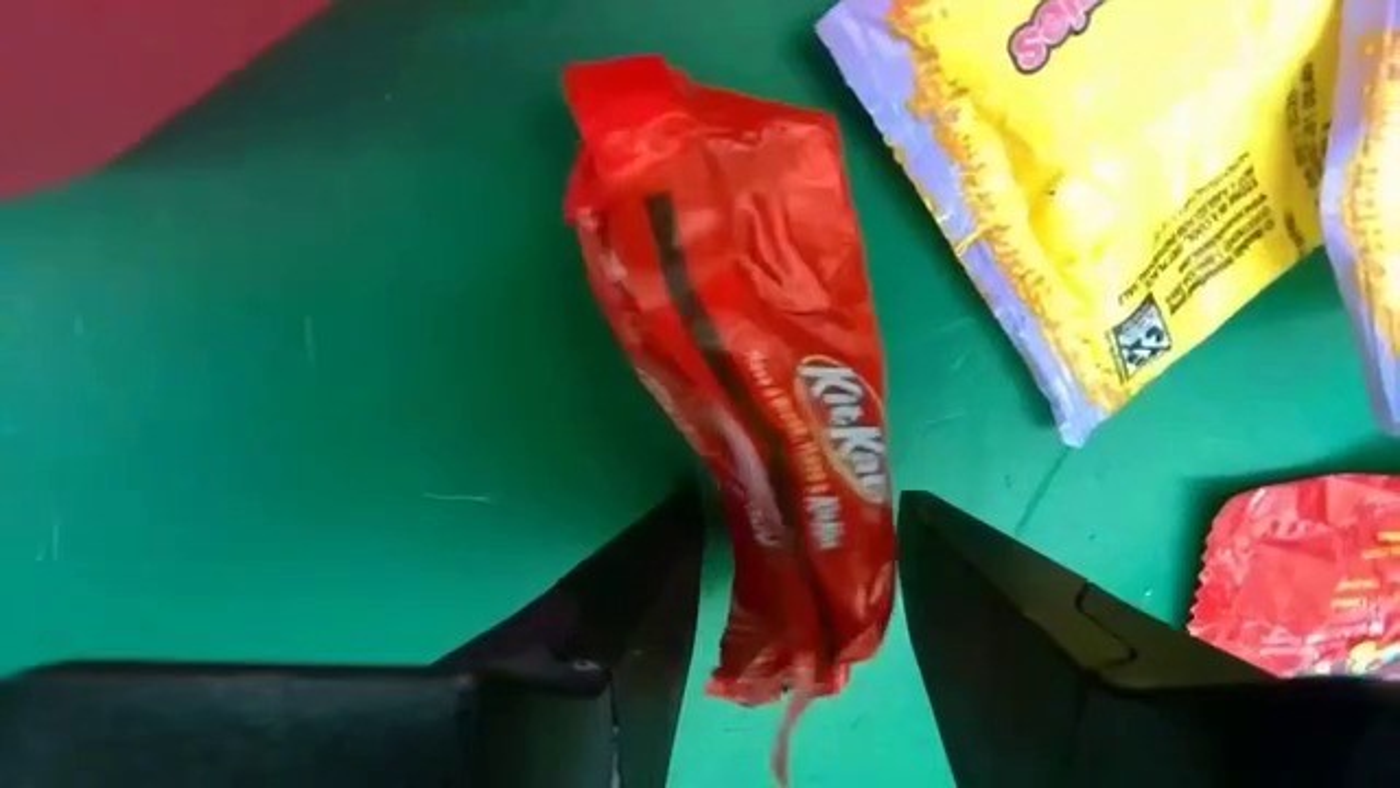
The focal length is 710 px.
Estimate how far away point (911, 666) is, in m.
0.128
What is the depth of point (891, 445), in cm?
11.0
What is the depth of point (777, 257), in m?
0.082
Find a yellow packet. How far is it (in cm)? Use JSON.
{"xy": [1101, 123], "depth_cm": 8.9}
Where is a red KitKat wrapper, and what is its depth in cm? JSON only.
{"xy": [707, 209], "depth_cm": 7.8}
